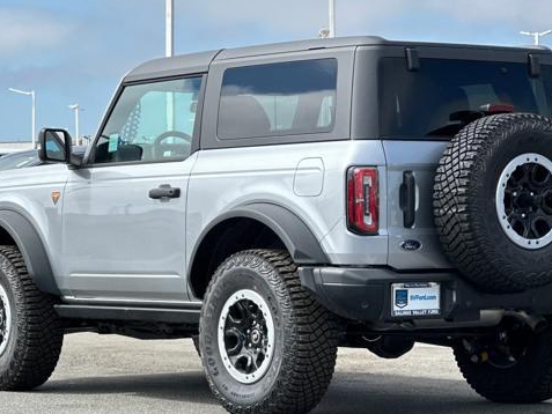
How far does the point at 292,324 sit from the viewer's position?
813 centimetres

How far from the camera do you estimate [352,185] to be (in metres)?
8.03

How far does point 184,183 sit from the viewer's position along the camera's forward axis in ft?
29.7

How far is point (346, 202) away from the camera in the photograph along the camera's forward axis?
8.06 meters

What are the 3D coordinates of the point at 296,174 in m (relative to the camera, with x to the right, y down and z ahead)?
(0.11, -0.17, 8.30)

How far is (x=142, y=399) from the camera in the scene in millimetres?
9595

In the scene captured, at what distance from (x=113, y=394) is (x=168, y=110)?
1.79 metres

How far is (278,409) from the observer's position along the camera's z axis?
8.23 m

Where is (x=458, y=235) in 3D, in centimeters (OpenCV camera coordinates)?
(90, 14, 802)

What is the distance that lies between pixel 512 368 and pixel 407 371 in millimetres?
1887

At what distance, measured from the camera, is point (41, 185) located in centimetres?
1023

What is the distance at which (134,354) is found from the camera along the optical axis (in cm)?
1254

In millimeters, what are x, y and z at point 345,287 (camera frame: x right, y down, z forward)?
(339, 393, 7943)

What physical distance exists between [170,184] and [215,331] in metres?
1.01

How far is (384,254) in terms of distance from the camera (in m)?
8.09

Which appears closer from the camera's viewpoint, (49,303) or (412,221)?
(412,221)

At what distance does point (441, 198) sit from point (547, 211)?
59 centimetres

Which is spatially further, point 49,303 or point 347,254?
point 49,303

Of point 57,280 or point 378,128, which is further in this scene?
point 57,280

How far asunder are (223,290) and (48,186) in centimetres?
207

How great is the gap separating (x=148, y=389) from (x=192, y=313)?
4.41ft
